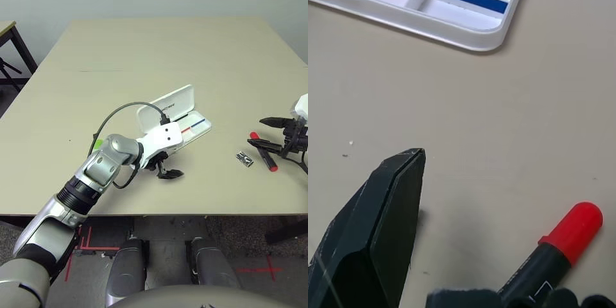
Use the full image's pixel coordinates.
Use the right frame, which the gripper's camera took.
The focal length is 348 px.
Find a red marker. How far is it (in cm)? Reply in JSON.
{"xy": [572, 233], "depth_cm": 15.8}
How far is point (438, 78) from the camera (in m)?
0.205
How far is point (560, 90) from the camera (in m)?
0.212
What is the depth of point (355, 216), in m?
0.082
